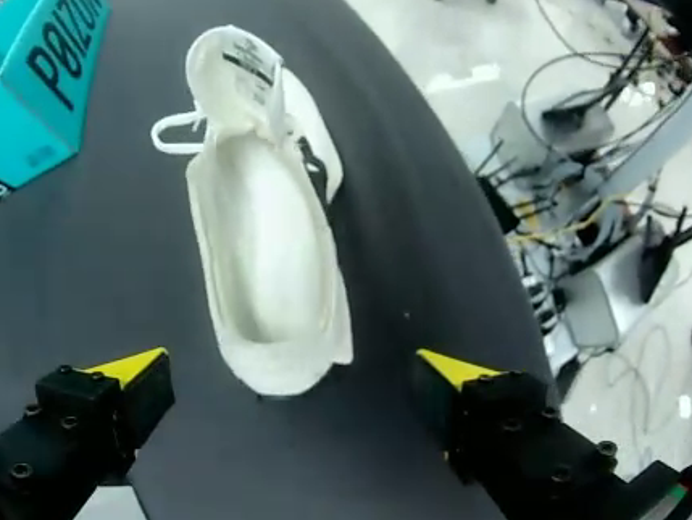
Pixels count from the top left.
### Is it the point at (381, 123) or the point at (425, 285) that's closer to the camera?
point at (425, 285)

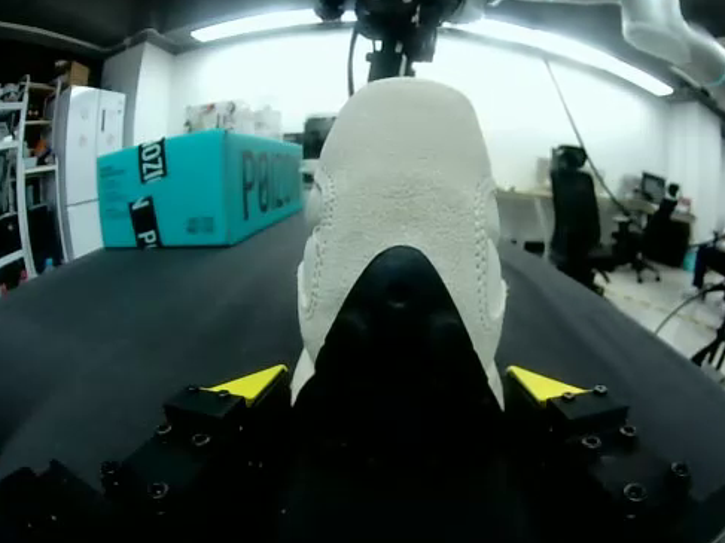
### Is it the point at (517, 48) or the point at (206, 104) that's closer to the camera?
point at (517, 48)

